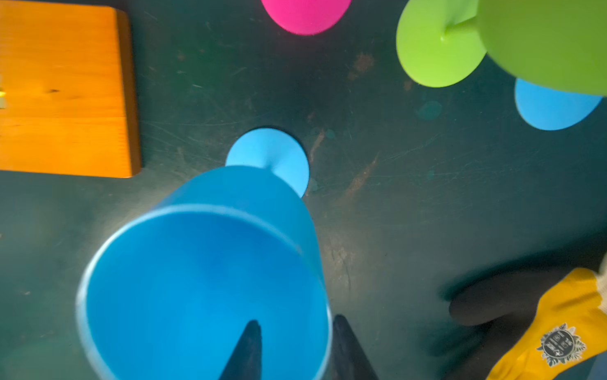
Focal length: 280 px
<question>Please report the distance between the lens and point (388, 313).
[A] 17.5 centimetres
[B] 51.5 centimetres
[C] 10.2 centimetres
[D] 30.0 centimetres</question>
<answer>[D] 30.0 centimetres</answer>
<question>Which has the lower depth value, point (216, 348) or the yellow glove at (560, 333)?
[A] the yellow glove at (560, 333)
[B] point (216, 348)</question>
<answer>[B] point (216, 348)</answer>
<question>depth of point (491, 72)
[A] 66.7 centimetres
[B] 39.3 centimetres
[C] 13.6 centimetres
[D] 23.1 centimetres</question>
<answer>[D] 23.1 centimetres</answer>
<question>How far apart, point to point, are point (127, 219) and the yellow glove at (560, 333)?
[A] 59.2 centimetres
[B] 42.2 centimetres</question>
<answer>[B] 42.2 centimetres</answer>
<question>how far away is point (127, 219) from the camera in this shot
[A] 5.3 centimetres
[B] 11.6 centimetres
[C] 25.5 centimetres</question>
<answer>[C] 25.5 centimetres</answer>
